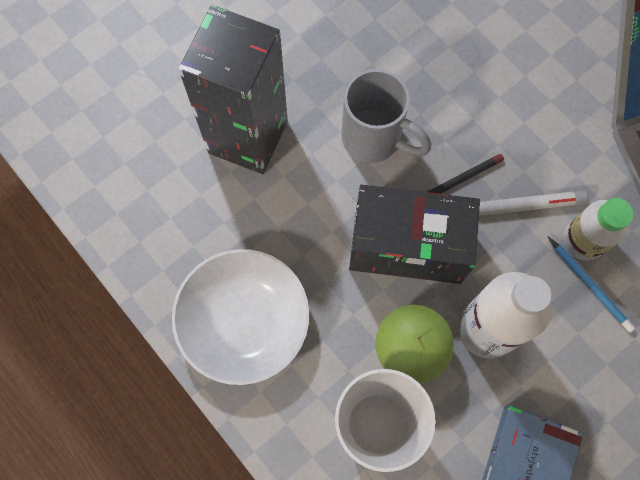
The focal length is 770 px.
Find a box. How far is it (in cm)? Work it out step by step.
Position in the image: (414, 234)
Endpoints: (354, 227), (476, 241)
Size in pixels = sqrt((476 - 354)**2 + (241 - 227)**2) = 123 px
Physical size ~ 11.8 cm
Depth = focal length * physical size / size in pixels = 770 * 11.8 / 123 = 73.9 cm
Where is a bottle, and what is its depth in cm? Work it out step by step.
Position in the image: (598, 228)
Endpoints: (584, 211), (614, 245)
Size in pixels = sqrt((614 - 584)**2 + (245 - 211)**2) = 45 px
Physical size ~ 4.4 cm
Depth = focal length * physical size / size in pixels = 770 * 4.4 / 45 = 75.3 cm
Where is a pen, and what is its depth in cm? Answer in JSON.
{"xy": [467, 174], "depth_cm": 83.8}
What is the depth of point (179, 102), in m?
0.871
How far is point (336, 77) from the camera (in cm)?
88.0
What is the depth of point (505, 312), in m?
0.660
